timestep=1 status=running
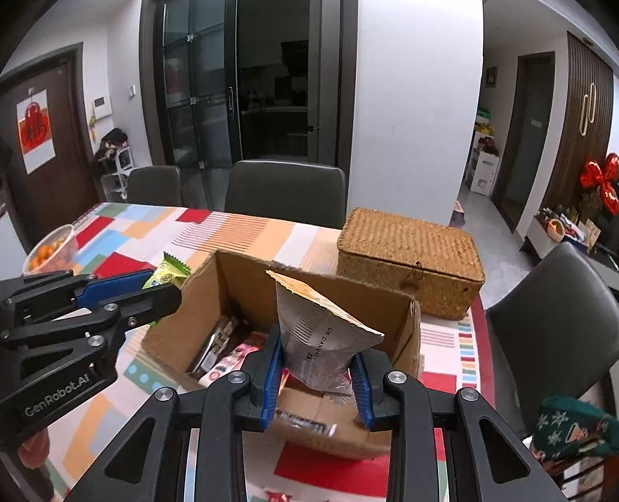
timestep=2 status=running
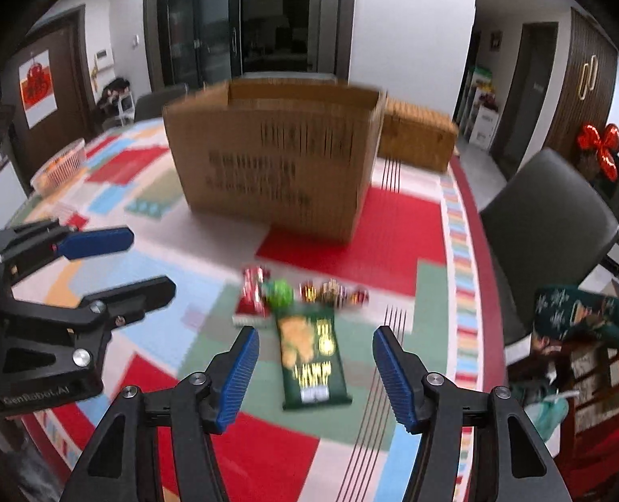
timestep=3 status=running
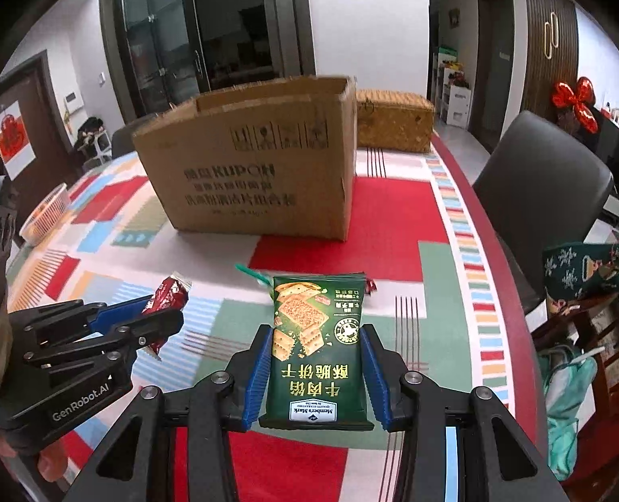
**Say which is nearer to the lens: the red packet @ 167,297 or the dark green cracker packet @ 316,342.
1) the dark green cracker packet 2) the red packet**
1

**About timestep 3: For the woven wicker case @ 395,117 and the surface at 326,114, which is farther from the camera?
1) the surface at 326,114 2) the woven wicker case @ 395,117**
2

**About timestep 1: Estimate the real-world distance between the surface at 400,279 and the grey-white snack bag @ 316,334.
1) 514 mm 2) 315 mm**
2

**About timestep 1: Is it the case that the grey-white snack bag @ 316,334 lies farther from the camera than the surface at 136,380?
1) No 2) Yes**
1

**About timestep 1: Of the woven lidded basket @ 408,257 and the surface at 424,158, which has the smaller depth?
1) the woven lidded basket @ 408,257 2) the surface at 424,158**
1

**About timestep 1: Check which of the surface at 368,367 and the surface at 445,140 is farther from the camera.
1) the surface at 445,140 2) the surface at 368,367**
1

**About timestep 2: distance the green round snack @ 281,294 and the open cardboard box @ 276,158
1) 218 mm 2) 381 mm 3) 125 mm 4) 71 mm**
3

